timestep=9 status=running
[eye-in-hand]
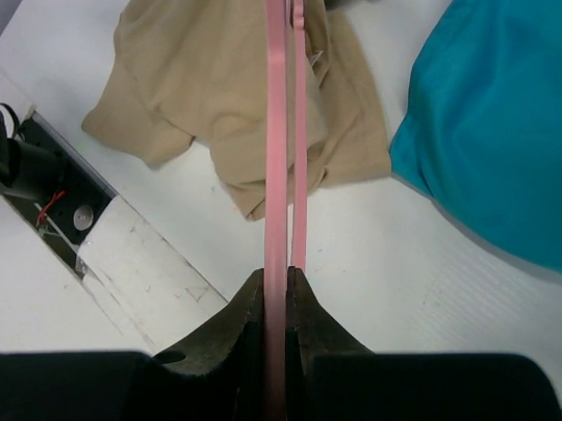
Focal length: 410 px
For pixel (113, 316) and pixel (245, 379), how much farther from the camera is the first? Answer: Looks like 0.39 m.
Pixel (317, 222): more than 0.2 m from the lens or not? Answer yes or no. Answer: yes
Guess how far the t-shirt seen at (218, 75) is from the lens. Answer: 0.39 m from the camera.
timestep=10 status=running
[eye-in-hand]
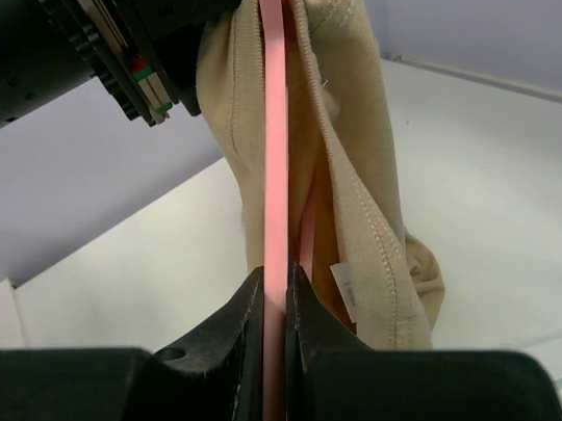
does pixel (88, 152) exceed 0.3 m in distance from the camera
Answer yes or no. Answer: yes
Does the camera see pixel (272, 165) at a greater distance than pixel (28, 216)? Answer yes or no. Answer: no
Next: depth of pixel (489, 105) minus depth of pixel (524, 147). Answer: Around 0.08 m, I think.
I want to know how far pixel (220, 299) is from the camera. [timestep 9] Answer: It's 0.40 m away.
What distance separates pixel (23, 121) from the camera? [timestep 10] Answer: Estimated at 0.50 m.
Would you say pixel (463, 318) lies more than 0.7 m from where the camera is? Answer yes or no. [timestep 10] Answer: no
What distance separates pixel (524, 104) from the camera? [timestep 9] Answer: 0.31 m.
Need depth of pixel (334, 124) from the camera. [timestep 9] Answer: Estimated at 0.38 m.
